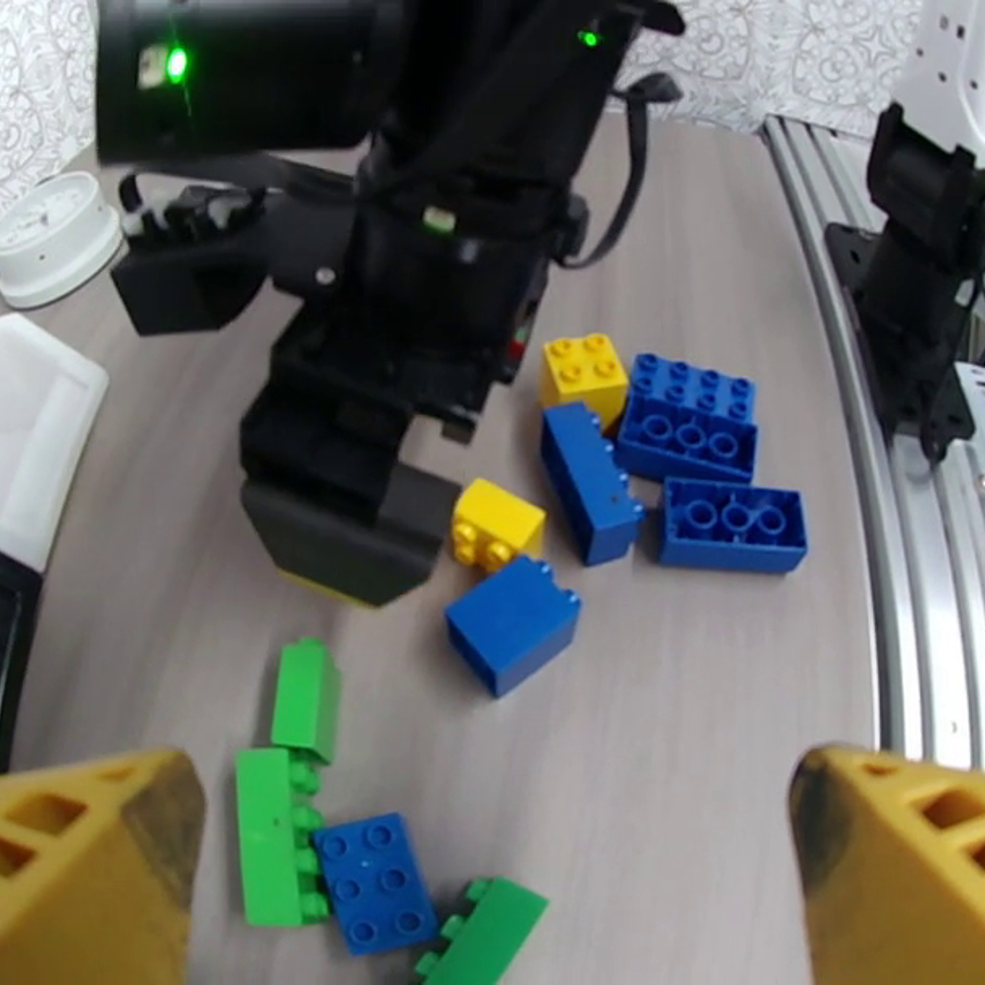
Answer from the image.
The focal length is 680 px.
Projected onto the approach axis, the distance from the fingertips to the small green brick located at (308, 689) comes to four inches.
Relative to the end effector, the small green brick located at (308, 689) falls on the left.
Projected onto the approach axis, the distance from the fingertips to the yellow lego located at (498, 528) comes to six inches.
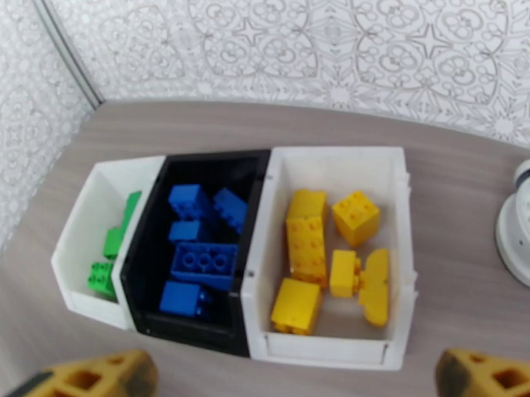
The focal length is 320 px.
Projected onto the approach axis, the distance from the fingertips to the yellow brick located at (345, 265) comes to six inches.
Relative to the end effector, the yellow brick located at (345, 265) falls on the right.
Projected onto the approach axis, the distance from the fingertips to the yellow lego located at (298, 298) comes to six inches.
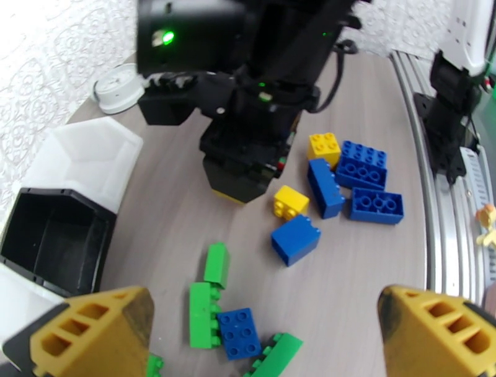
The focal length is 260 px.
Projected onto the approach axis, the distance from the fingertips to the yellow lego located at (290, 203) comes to seven inches.
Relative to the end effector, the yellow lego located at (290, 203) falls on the right.
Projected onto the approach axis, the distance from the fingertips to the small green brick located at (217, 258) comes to five inches.
